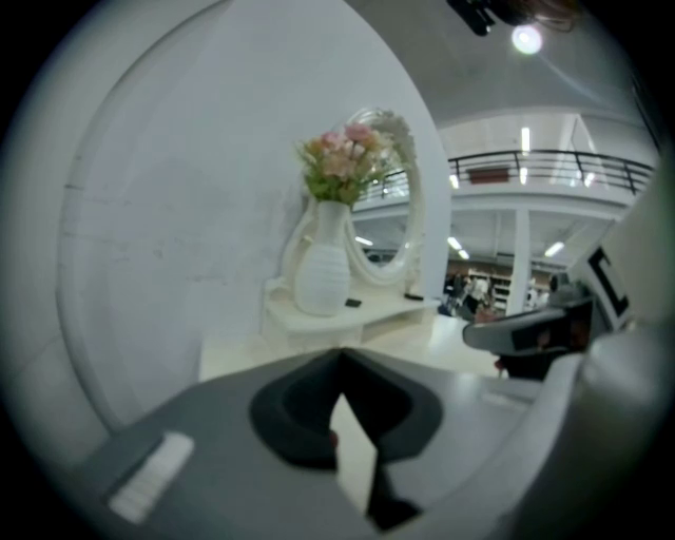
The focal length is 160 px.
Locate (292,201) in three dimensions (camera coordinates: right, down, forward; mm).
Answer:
(-106, -157, 342)

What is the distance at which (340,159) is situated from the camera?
0.21 metres

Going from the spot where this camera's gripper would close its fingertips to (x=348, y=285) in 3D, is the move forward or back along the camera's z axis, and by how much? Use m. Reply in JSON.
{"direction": "forward", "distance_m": 0.176}

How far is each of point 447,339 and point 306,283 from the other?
0.49 m

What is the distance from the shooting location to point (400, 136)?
53.0 centimetres

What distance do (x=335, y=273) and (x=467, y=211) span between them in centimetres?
379.0

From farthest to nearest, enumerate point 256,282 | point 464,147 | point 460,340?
1. point 464,147
2. point 460,340
3. point 256,282

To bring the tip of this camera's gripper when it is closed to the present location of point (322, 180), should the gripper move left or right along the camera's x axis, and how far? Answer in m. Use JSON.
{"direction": "left", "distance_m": 0.034}

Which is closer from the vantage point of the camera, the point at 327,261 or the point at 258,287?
the point at 327,261

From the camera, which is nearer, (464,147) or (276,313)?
(276,313)

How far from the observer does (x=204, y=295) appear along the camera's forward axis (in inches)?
9.80

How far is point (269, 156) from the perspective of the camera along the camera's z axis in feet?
0.95

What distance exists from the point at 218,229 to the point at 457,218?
4323 millimetres

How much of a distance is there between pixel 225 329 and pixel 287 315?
0.535 feet

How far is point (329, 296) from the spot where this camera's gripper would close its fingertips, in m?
0.15

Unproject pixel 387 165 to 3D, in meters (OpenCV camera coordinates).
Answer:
(0.087, -0.188, 0.247)

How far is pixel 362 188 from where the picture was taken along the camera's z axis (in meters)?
0.26

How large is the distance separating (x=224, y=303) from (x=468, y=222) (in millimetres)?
4530

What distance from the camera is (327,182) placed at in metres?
0.23

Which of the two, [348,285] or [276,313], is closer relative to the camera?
[276,313]

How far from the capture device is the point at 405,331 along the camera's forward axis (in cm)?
48.1

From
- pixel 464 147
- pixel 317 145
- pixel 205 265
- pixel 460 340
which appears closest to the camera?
pixel 317 145

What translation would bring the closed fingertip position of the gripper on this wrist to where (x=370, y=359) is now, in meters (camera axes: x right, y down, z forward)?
(0.011, 0.000, -0.023)

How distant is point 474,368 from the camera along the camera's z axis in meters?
0.26

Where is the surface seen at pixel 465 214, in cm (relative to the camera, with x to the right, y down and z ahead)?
(275.4, -120.9, 281.5)

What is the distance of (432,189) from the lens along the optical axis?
877 mm

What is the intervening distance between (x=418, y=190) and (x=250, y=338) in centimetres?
84.1
